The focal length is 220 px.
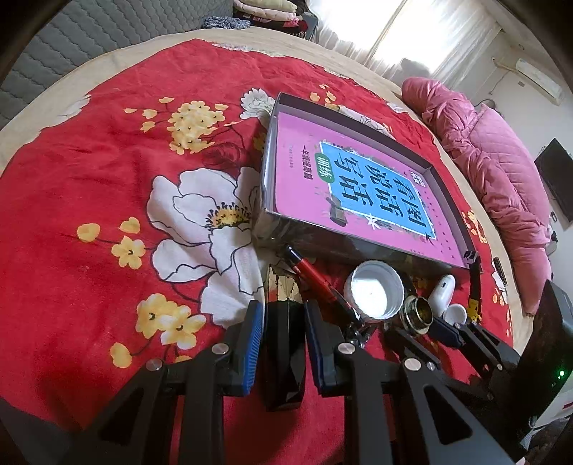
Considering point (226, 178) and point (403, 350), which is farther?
point (226, 178)

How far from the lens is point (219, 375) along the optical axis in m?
0.068

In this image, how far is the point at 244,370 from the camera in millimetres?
71

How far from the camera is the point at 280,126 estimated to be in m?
0.239

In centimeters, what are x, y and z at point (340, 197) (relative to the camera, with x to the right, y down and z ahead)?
(5.5, -5.2, 20.8)

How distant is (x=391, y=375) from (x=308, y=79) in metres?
0.506

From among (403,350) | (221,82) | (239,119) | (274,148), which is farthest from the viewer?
(221,82)

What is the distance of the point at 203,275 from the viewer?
12.3cm

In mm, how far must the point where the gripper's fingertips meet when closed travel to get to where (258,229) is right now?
52

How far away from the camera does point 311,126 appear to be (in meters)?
0.266

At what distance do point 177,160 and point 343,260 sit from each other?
0.165 m

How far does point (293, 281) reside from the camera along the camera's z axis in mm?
142

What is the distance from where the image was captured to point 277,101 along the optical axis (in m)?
0.235

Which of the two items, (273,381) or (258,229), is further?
(258,229)

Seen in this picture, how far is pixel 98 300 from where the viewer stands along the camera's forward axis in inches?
3.80

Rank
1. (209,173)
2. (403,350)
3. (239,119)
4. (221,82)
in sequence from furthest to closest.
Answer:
(221,82)
(239,119)
(209,173)
(403,350)

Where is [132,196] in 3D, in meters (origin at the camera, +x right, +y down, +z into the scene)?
(-0.111, -0.040, 0.130)

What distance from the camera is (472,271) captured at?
18.1 cm

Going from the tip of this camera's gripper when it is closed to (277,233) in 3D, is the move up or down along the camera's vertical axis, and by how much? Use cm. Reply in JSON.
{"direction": "up", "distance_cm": 4.5}

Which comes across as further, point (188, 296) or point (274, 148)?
point (274, 148)

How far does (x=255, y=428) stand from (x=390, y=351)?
0.386 ft

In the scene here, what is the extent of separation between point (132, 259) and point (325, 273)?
14.0 centimetres

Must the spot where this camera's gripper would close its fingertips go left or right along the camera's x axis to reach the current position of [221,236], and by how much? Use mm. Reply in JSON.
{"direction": "left", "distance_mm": 39}

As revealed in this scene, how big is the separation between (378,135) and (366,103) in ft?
0.836

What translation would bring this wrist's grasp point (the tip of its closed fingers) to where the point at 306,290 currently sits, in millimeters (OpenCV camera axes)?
(16, -7, 16)

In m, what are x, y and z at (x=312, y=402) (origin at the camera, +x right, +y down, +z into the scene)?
(0.018, 0.096, 0.112)

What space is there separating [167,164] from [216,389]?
165 millimetres
